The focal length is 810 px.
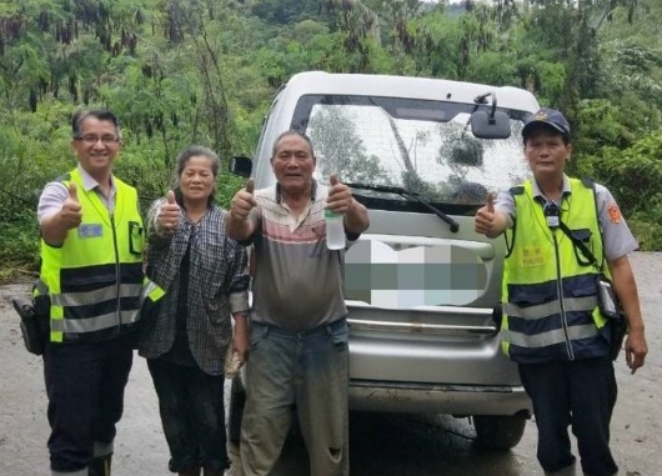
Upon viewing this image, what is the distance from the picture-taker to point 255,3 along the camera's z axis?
37.6 meters

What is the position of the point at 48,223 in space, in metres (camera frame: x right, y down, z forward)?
(-1.08, -0.06, 3.09)

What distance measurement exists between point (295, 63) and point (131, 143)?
5.25m

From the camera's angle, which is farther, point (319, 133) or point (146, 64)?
point (146, 64)

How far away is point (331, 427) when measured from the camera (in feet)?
11.0

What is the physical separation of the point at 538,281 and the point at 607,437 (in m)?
0.71

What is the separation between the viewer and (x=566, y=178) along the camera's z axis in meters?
3.34

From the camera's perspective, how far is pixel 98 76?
37.1 feet

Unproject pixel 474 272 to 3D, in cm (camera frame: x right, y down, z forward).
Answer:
(64, 16, 362)

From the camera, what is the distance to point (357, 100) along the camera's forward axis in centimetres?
406

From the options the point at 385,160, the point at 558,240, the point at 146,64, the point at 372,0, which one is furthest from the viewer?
the point at 372,0

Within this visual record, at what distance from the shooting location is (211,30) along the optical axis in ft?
53.1

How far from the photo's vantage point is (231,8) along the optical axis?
32114 millimetres

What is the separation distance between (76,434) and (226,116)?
11.0m

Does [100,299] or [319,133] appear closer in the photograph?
[100,299]

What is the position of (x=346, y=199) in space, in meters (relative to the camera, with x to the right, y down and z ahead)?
(0.06, -0.15, 3.10)

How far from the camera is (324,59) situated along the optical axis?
1591 cm

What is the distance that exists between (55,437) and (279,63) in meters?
15.2

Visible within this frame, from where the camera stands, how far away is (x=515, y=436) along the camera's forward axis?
15.4ft

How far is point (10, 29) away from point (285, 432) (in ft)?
25.4

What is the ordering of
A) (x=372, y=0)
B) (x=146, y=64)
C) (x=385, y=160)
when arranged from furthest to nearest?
(x=372, y=0) > (x=146, y=64) > (x=385, y=160)

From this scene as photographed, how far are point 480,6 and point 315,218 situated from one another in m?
14.0

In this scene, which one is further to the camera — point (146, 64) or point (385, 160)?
point (146, 64)
